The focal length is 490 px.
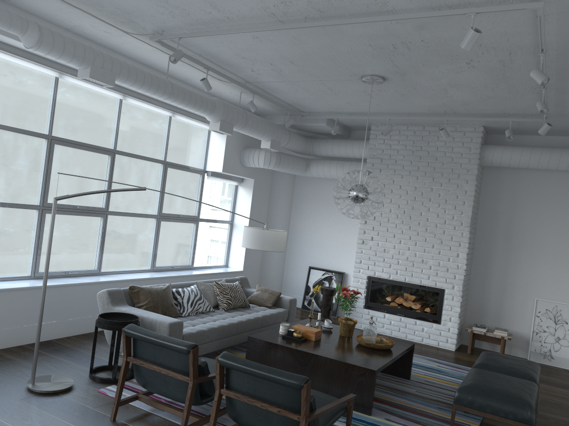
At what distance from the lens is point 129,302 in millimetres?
5004

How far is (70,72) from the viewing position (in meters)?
5.37

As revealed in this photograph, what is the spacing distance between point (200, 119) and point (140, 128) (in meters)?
18.8

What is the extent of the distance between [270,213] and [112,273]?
333 centimetres

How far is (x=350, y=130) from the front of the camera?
853cm

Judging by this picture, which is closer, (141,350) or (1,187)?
(141,350)

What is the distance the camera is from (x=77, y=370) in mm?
4438

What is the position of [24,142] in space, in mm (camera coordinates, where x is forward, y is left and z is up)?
(18417, 9709, 2627)

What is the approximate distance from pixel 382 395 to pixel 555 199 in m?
4.17

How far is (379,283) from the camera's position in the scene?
7561mm

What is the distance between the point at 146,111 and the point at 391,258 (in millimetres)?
19868

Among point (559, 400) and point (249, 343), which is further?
point (559, 400)

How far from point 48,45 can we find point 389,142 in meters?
5.02

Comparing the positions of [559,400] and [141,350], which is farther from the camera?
[559,400]

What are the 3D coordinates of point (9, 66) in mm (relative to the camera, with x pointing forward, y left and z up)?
(17900, 10001, 5339)

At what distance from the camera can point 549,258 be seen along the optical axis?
700cm

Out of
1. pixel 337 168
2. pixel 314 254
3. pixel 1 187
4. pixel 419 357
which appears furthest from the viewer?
pixel 1 187

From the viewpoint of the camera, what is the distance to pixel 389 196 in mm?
7561

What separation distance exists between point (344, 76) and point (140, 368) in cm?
365

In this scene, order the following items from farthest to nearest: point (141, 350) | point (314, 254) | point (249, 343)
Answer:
point (314, 254) → point (249, 343) → point (141, 350)

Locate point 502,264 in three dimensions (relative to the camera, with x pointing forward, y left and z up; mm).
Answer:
(7289, -3226, -769)

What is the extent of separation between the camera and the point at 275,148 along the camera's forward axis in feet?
24.8

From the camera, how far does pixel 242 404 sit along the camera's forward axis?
124 inches
